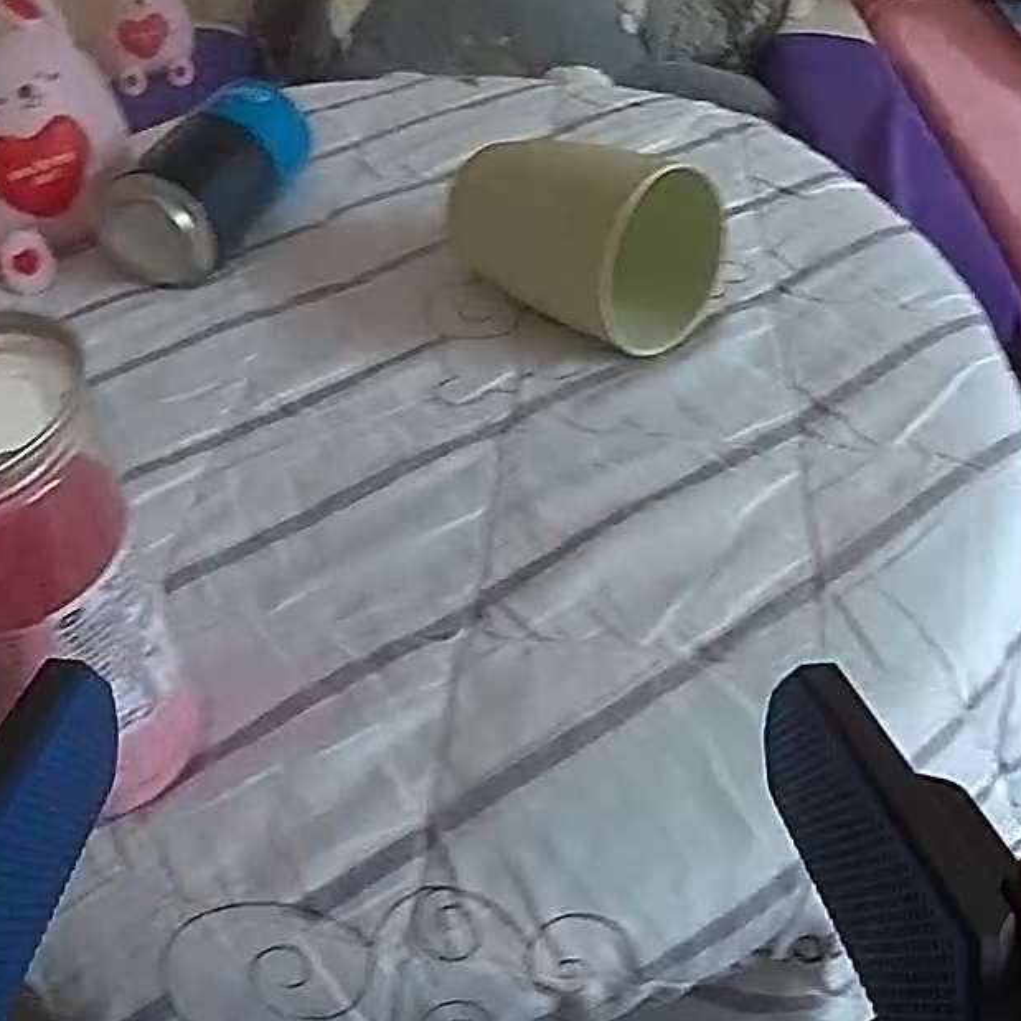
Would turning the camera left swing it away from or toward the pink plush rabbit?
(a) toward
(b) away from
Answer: (a) toward
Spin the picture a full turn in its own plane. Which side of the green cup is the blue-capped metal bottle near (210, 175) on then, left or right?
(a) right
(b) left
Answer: (b) left
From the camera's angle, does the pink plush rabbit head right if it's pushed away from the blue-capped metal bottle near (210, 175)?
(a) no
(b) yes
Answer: (a) no
